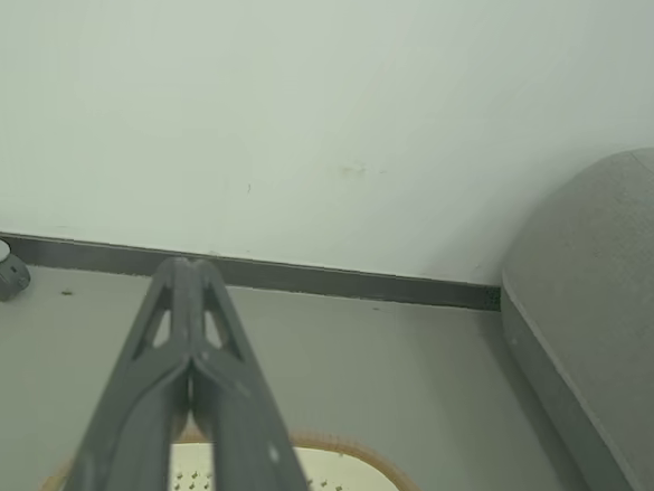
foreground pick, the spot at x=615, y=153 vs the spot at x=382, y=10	the spot at x=382, y=10
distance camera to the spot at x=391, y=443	27.1 inches
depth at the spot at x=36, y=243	27.5 inches
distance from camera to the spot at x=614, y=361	25.4 inches
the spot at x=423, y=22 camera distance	25.1 inches
